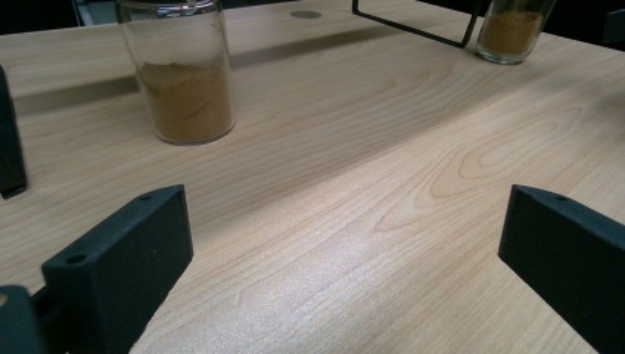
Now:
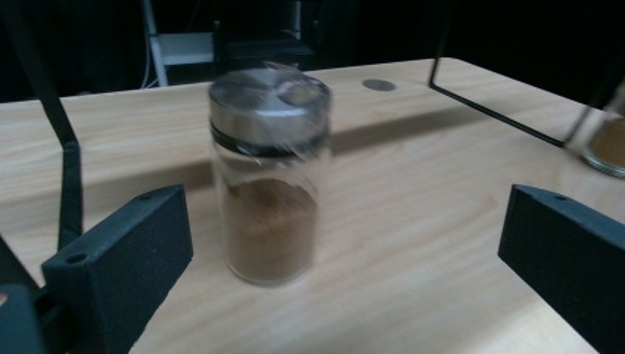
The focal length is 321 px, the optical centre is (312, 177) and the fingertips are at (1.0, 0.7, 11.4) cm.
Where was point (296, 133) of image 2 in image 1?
out of view
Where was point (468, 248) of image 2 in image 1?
[366, 112]
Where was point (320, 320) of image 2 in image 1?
[235, 159]
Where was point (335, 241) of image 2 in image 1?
[252, 115]
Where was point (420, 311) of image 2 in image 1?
[319, 149]
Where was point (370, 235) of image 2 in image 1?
[283, 110]
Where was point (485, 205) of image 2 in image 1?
[386, 86]
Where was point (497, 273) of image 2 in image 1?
[388, 124]
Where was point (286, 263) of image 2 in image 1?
[203, 121]
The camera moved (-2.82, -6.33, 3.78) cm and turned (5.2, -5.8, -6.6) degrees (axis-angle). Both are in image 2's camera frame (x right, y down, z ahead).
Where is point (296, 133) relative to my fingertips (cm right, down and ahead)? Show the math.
Same point in image 1: out of view, so can't triangulate
Estimated depth ≈ 13.0 cm
Right of the camera = (x − centre x) × depth / focal length = (296 − 312) × 13.0 / 321 = -0.6 cm
Down from the camera = (y − centre y) × depth / focal length = (133 − 177) × 13.0 / 321 = -1.8 cm
From the fingertips = (right, down, depth) − fingertips = (-0.6, -1.8, 13.0) − (1.0, 0.7, 11.4) = (-1.6, -2.5, 1.6) cm
Between the fingers? no
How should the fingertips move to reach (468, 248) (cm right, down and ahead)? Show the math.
Same point in image 1: (366, 112)
Lens distortion: small
Corrected for the turn = (366, 112) rotated by (-5.2, 5.8, 6.6) degrees = (405, 149)
Parallax in y = 149 − 248 = -99 px
Pixels from centre = 149 − 177 = -28 px
Depth = (focal length × move down − pixels from centre × move ahead) / parallax = (321 × (-6.33) − (-28) × 3.78) / (-99) = (-2031.93 − (-105.84)) / (-99) = -1926.09 / (-99) = 19.5 cm
Right of the camera = (x − centre x) × depth / focal length = (468 − 312) × 19.5 / 321 = 9.5 cm
Down from the camera = (y − centre y) × depth / focal length = (248 − 177) × 19.5 / 321 = 4.3 cm
From the fingertips = (right, down, depth) − fingertips = (9.5, 4.3, 19.5) − (1.0, 0.7, 11.4) = (8.5, 3.6, 8.1) cm
Between the fingers? no
